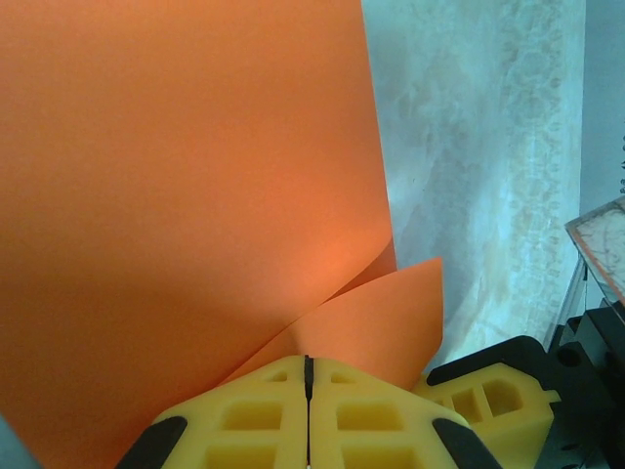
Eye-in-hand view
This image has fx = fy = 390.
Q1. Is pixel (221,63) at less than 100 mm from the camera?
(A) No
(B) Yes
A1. B

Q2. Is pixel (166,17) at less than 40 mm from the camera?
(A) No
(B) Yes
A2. A

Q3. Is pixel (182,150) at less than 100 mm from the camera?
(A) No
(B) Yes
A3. B

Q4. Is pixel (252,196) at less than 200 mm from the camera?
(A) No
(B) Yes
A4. B

